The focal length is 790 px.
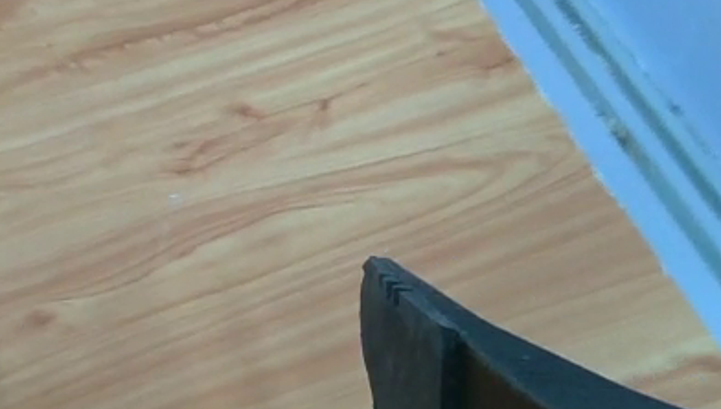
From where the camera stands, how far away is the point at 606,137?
422 millimetres

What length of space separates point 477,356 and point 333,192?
0.28m

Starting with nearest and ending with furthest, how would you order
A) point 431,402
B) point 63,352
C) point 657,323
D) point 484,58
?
point 431,402 < point 63,352 < point 657,323 < point 484,58

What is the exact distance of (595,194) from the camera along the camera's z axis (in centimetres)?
38.8

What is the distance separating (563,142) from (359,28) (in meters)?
0.12

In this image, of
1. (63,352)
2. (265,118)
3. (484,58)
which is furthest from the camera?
(484,58)

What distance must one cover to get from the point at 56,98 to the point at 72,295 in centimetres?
11.2

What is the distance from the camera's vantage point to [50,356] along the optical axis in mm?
327

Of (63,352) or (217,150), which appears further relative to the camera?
(217,150)

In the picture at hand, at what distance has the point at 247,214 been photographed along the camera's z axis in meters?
0.37

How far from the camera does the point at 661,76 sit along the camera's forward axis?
1.518 feet

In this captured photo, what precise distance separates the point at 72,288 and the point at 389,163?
0.16 m

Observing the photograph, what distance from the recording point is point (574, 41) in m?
0.45

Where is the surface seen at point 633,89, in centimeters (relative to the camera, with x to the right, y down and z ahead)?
(14.1, -6.2, 45.8)

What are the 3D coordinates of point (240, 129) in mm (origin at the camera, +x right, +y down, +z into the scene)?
(-61, -37, 389)

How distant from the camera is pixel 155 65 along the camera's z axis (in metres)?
0.40

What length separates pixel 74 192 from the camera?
0.36m

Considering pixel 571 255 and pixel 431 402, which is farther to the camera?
pixel 571 255

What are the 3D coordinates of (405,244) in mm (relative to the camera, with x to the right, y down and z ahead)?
(18, 17, 368)

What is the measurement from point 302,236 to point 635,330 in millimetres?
143

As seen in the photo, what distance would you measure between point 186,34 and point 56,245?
0.451 ft

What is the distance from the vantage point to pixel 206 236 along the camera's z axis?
14.21 inches

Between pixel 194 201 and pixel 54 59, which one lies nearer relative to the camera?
pixel 194 201
